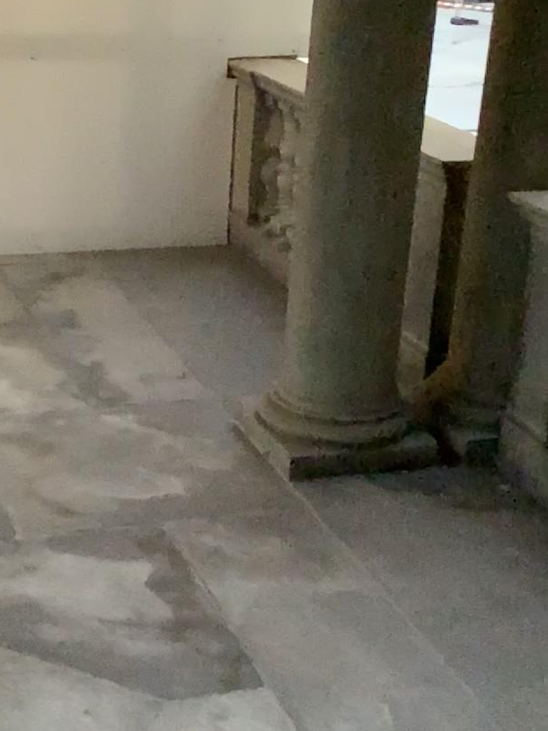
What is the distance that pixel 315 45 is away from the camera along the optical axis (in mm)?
4695

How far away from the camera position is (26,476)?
4816 mm

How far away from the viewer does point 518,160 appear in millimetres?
5064

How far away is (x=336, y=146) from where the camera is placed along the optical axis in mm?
4765

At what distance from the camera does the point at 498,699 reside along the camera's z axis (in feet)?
12.5

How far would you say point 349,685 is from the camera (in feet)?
12.6

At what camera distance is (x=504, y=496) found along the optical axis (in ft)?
16.4

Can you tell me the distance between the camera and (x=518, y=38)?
16.5 ft

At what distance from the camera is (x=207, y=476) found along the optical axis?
16.2 ft
